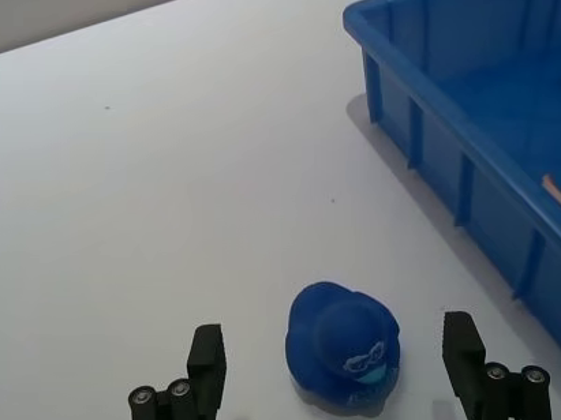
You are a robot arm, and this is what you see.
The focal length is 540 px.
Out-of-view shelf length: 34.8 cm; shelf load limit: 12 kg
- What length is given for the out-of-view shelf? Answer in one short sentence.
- The shelf's length is given as 34.8 cm.
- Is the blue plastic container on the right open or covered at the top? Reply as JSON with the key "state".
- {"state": "open"}
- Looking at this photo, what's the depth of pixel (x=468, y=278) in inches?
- 9.8 inches.
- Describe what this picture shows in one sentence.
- A small rounded blue toy sits on a white surface between two black gripper fingers, with part of a blue plastic bin at the right.
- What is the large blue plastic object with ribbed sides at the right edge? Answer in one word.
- Bin
